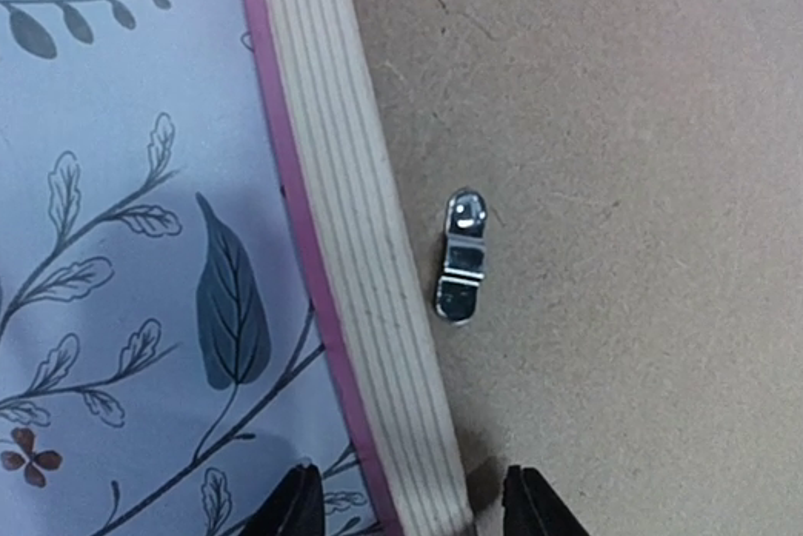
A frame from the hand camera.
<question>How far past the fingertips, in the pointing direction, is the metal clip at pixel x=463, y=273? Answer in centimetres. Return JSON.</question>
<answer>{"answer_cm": 1.7}</answer>
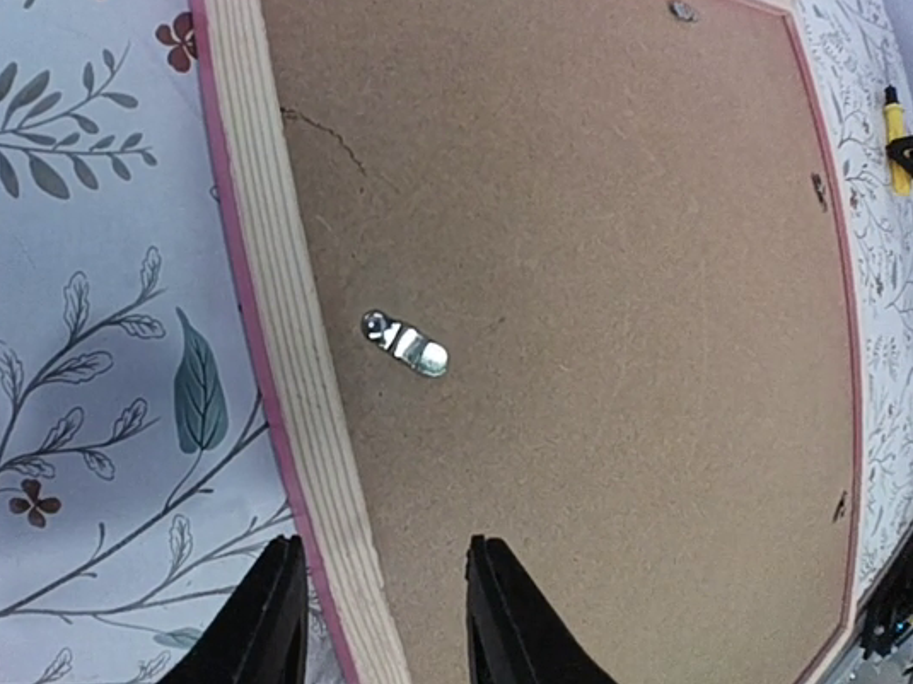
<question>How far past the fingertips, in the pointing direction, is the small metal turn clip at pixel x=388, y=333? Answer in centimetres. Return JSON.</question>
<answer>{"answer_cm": 6.0}</answer>
